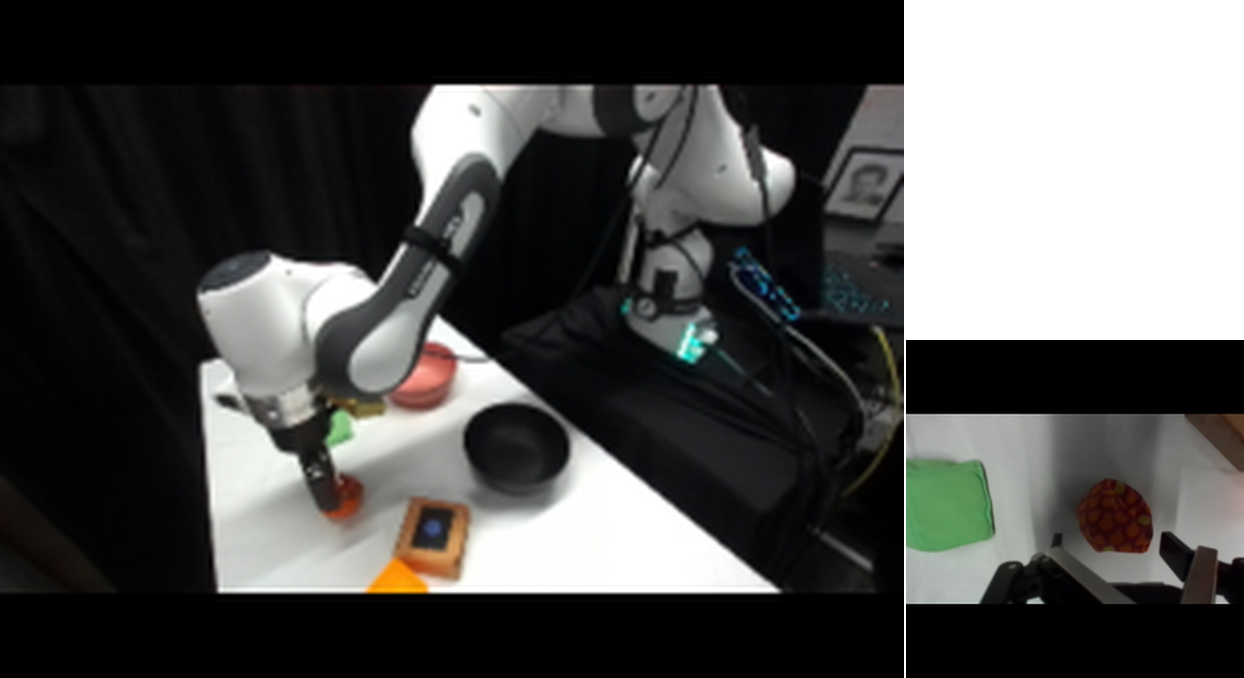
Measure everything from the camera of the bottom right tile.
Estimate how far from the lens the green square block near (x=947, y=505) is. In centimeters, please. The depth is 16.8 centimeters.
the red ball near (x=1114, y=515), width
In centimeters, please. I'd estimate 6.5 centimeters.
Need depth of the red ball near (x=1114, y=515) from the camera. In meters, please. Roughly 0.151 meters.
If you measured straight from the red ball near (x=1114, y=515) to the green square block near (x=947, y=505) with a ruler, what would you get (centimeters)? Approximately 15.2 centimeters.
